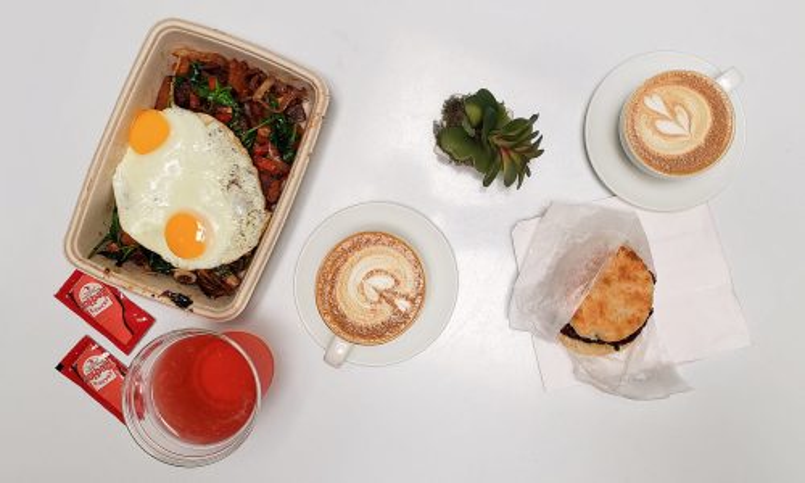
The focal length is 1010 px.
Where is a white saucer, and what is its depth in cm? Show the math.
Position in the image: (429, 258)
Endpoints: (308, 239), (451, 313)
Apparent size = √((451 - 308)² + (313 - 239)²) = 161 px
True size ≈ 14.4 cm
Depth = focal length · true size / apparent size = 1010 · 14.4 / 161 = 90.3 cm
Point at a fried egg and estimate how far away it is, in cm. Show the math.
Position in the image: (189, 190)
Endpoints: (137, 115), (235, 258)
Apparent size = √((235 - 137)² + (258 - 115)²) = 173 px
True size ≈ 14.8 cm
Depth = focal length · true size / apparent size = 1010 · 14.8 / 173 = 86.4 cm
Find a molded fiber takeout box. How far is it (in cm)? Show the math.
Position in the image: (116, 145)
Endpoints: (129, 287), (235, 39)
Apparent size = √((235 - 129)² + (287 - 39)²) = 270 px
True size ≈ 22.9 cm
Depth = focal length · true size / apparent size = 1010 · 22.9 / 270 = 85.7 cm
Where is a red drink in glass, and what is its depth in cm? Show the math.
Position in the image: (195, 393)
Endpoints: (132, 435), (268, 346)
Apparent size = √((268 - 132)² + (435 - 346)²) = 163 px
True size ≈ 14.1 cm
Depth = focal length · true size / apparent size = 1010 · 14.1 / 163 = 87.4 cm
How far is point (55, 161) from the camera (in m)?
0.927
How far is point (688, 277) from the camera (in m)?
0.901
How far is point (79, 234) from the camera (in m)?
0.855
